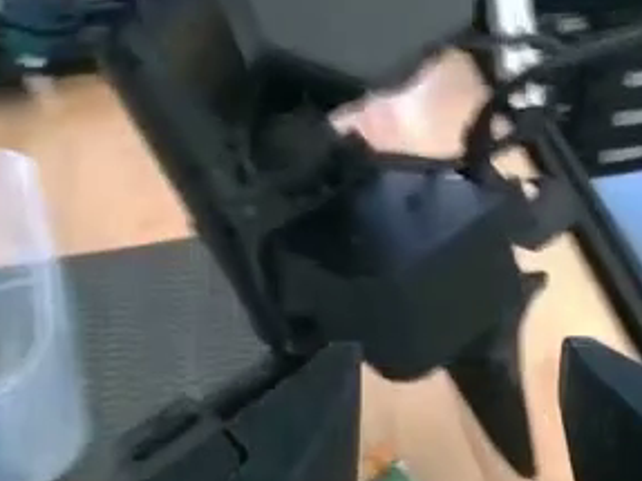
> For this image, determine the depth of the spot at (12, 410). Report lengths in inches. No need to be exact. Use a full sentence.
Measured from the camera, the spot at (12, 410) is 11 inches away.
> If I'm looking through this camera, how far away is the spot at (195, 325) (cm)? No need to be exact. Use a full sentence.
The spot at (195, 325) has a depth from the camera of 37 centimetres.
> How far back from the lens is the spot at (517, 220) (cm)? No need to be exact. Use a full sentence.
From the viewpoint of this photo, the spot at (517, 220) is 19 centimetres away.
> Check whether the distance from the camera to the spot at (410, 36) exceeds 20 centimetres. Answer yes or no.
no
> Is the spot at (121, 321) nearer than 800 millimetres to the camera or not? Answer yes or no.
yes
